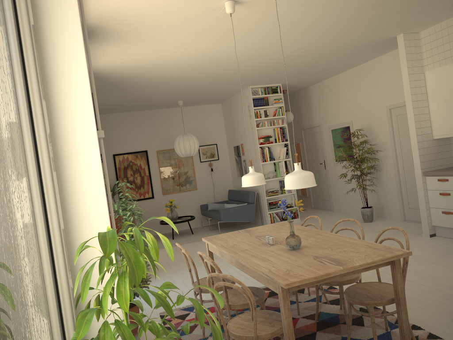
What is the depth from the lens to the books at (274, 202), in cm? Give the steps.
Edges: (267, 203), (280, 201)
Real size across the view ≈ 27.7 cm
Size in pixels = √((280 − 267)² + (203 − 201)²) = 13 px
Focal length ≈ 390 px
Distance = focal length × real size ÷ size in pixels = 390 × 27.7 ÷ 13 = 831.0 cm
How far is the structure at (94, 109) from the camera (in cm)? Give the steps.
Edges: (92, 92), (97, 127)
Real size across the view ≈ 34.6 cm
Size in pixels = √((97 − 92)² + (127 − 92)²) = 35 px
Distance = focal length × real size ÷ size in pixels = 390 × 34.6 ÷ 35 = 385.5 cm
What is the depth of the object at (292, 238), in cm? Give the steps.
Edges: (284, 198), (294, 249)
Real size across the view ≈ 38.7 cm
Size in pixels = √((294 − 284)² + (249 − 198)²) = 52 px
Distance = focal length × real size ÷ size in pixels = 390 × 38.7 ÷ 52 = 290.3 cm
